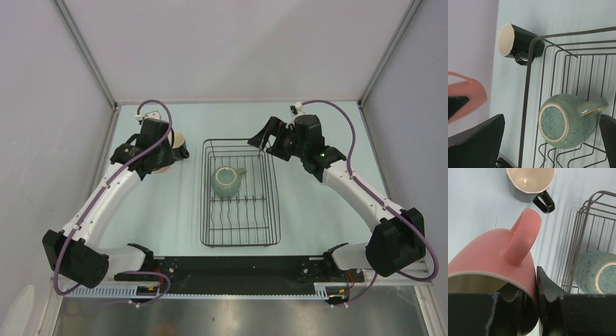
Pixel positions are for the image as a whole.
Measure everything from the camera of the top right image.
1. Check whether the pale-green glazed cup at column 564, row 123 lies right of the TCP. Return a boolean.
True
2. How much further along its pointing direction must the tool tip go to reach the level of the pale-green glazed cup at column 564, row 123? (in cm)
6.6 centimeters.
